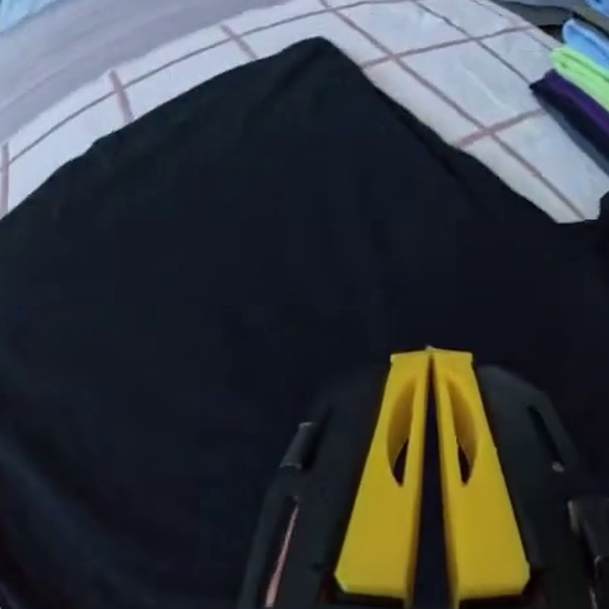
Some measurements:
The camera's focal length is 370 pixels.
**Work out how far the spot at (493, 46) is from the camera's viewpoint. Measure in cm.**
Approx. 55.7 cm

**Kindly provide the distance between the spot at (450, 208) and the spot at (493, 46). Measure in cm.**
Approx. 47.0 cm

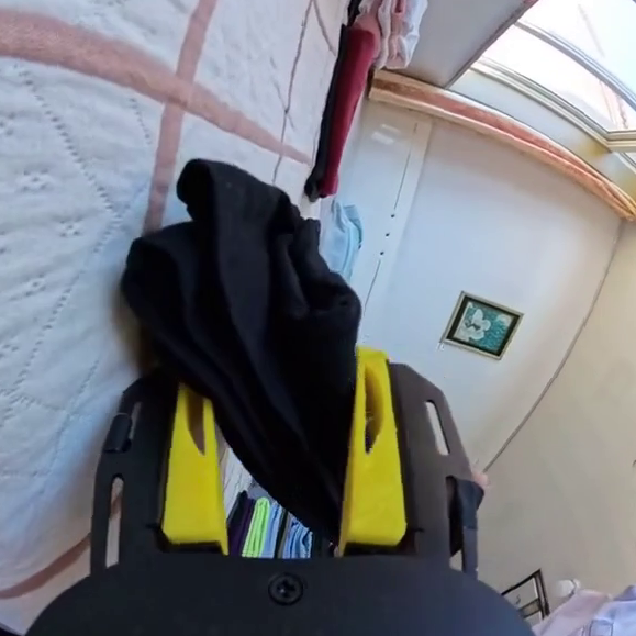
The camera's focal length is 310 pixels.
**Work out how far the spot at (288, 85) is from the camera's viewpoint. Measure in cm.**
Approx. 25.1 cm

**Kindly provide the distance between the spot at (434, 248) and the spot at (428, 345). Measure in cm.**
Approx. 74.9 cm

